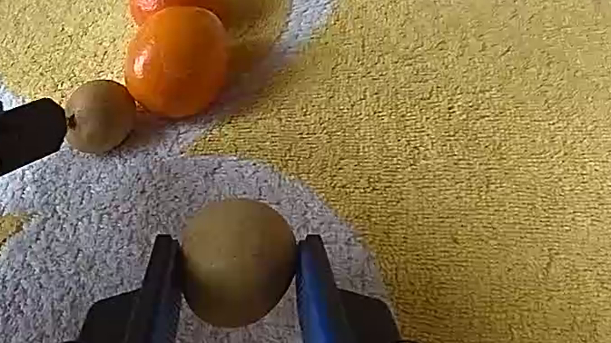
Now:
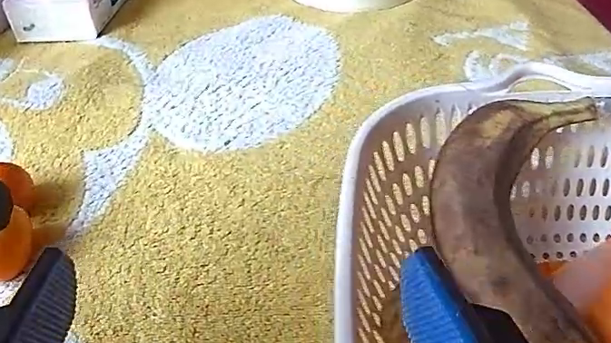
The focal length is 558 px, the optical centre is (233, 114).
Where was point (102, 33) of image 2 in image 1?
out of view
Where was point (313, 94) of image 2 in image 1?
out of view
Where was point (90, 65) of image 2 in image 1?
out of view
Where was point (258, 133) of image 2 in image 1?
out of view
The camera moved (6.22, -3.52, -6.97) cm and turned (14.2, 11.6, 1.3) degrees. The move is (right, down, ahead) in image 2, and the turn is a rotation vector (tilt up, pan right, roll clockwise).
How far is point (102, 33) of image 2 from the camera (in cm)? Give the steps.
Match in image 1: out of view, so can't triangulate
Estimated depth ≈ 48.2 cm
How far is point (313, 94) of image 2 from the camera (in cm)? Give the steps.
Match in image 1: out of view, so can't triangulate
Estimated depth ≈ 34.8 cm
